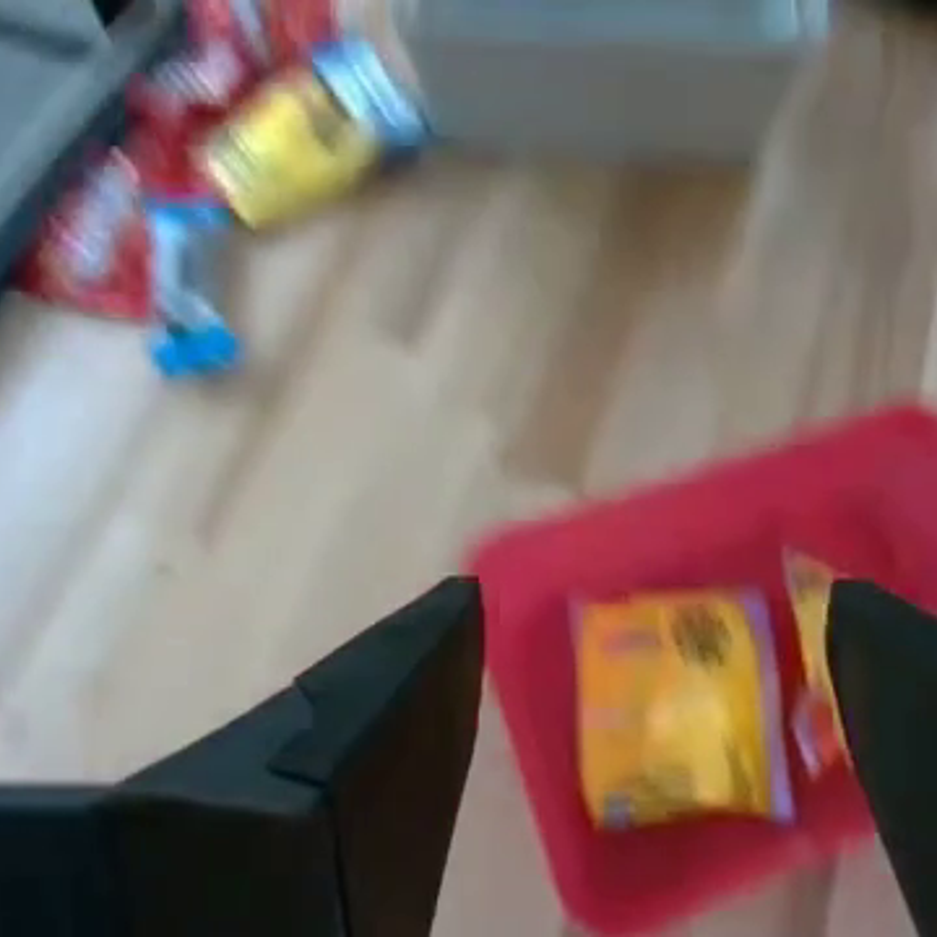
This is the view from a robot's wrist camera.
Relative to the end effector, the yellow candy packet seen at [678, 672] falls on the right.
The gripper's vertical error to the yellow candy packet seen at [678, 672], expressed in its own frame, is 121 mm down.
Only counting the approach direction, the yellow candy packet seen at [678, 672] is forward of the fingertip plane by 174 mm.
